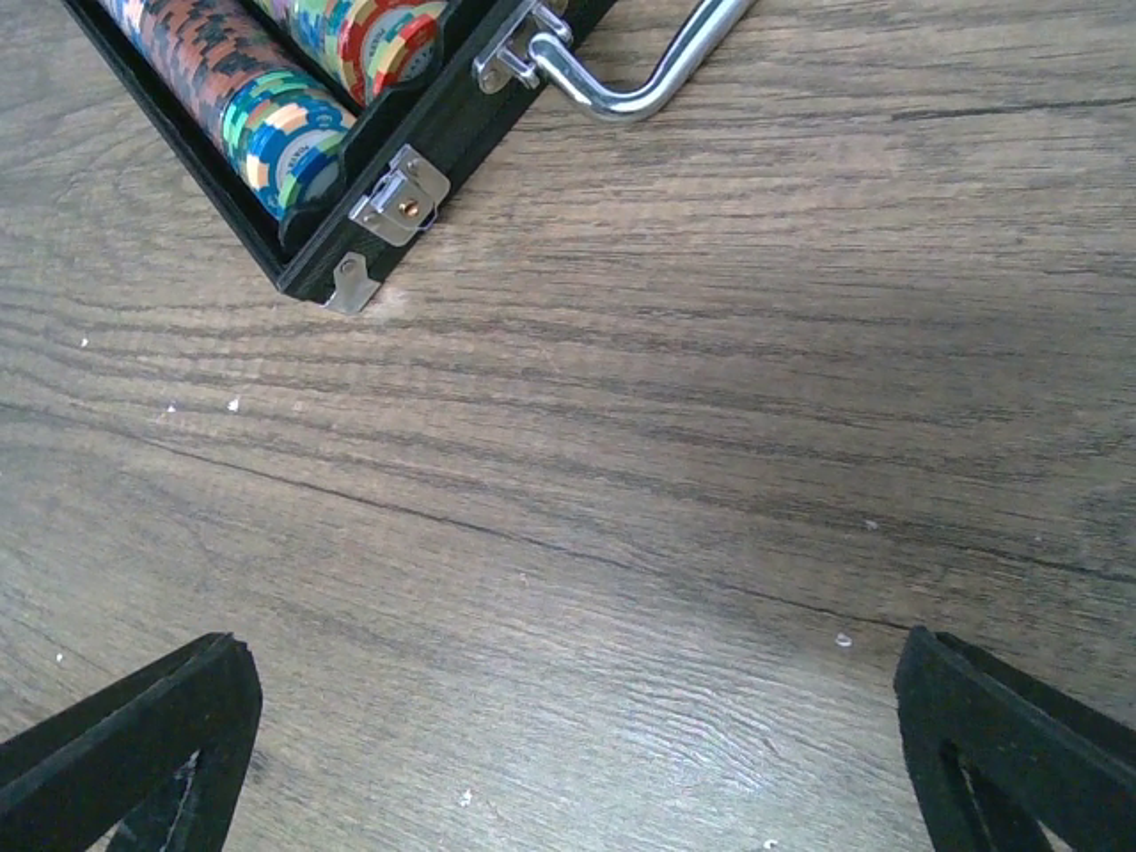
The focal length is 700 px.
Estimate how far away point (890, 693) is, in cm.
15.3
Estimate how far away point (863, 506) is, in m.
0.161
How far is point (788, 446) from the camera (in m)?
0.170
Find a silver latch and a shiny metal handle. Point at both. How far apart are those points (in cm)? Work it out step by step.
Silver latch: pixel (400, 208), depth ≈ 20.4 cm
Shiny metal handle: pixel (613, 105), depth ≈ 19.1 cm
Gap in the image plane ≈ 6.7 cm
Depth gap = 20.4 - 19.1 = 1.3 cm
Straight-line distance = √(gap in the image plane² + depth gap²) = √(6.7² + 1.3²) = 6.8 cm
